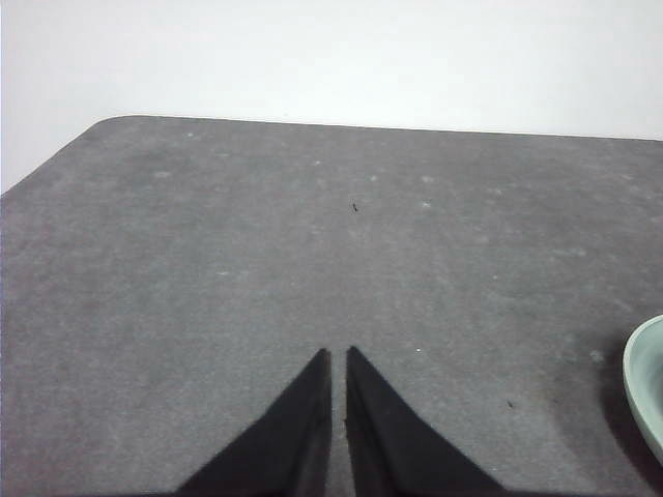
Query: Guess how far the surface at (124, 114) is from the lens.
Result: approximately 69 cm
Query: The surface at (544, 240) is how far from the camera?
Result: approximately 45 cm
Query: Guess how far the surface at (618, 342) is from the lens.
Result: approximately 33 cm
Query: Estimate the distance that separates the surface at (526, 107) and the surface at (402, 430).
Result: approximately 76 cm
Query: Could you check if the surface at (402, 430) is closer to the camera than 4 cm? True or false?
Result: false
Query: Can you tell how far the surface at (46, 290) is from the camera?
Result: approximately 34 cm
